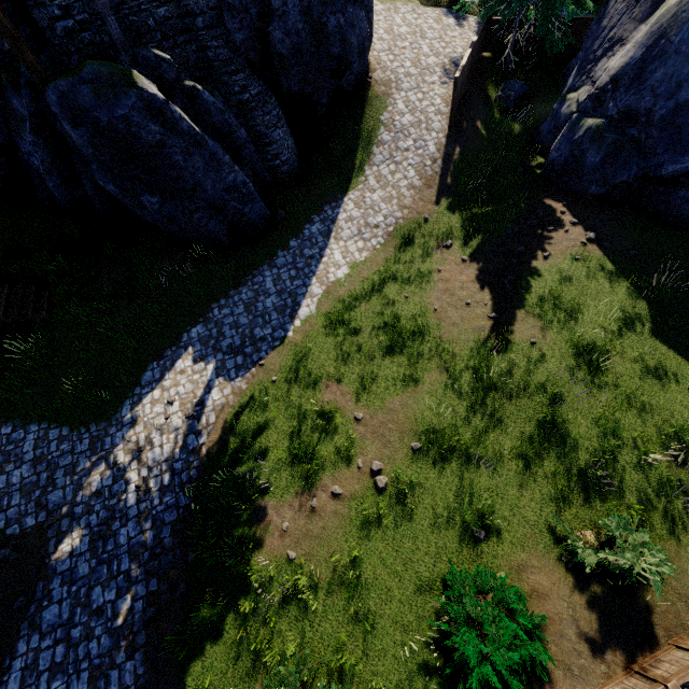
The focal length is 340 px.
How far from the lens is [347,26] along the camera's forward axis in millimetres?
12586

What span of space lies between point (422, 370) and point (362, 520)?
436 centimetres

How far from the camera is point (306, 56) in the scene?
12.7 meters

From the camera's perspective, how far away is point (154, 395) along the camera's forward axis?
10.9 m

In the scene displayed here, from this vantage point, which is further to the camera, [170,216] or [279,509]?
[170,216]

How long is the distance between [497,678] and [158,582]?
748cm

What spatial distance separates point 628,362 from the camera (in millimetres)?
9312

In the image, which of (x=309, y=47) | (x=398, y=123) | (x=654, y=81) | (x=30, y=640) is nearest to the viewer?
(x=30, y=640)

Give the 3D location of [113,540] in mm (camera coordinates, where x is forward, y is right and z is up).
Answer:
(8766, -5876, -4999)

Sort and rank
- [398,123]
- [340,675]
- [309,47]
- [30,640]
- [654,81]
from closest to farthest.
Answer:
[340,675], [30,640], [654,81], [309,47], [398,123]

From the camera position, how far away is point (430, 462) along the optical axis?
8.80 m

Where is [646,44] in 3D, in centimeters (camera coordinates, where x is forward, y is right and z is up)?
(1059, 928, 921)

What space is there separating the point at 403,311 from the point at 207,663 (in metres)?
10.1

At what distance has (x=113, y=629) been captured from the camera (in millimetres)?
7785

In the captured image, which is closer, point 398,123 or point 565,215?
point 565,215

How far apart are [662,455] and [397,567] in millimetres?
6685

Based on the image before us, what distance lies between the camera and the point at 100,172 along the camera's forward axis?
11.9m

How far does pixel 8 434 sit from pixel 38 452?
1.27 m

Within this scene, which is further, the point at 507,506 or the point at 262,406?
the point at 262,406

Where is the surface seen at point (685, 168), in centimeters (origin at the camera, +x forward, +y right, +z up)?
(1079, 1067, 551)

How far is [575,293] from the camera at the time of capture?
10664 mm

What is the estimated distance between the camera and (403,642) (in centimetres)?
705

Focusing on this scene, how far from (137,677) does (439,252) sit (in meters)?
14.0
